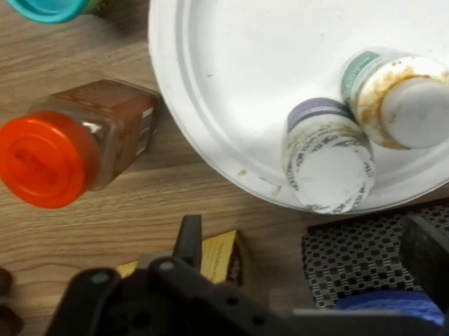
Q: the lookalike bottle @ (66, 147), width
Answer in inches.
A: 2.1 in
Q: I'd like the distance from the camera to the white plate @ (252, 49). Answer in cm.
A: 23.3 cm
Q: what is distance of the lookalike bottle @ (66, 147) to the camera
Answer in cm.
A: 16.0 cm
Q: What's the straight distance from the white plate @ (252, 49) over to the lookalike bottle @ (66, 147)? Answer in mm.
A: 130 mm
